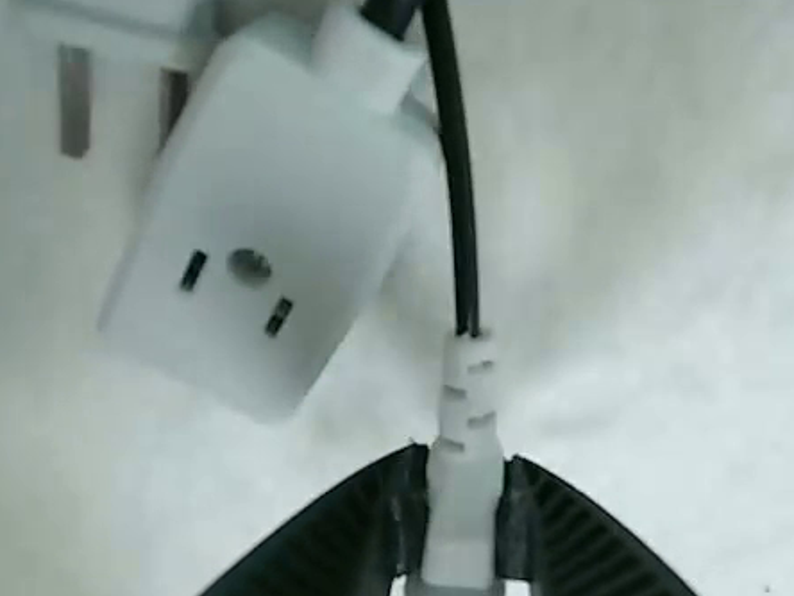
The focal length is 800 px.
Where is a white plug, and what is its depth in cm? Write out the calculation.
Location: (297, 170)
Edges: (169, 144), (393, 261)
Apparent span = √((393 - 169)² + (261 - 144)²) = 253 px
True span ≈ 3.1 cm
Depth = focal length · true span / apparent span = 800 · 3.1 / 253 = 9.8 cm
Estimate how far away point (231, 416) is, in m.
0.14
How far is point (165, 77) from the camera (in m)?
0.11
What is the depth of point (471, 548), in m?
0.12
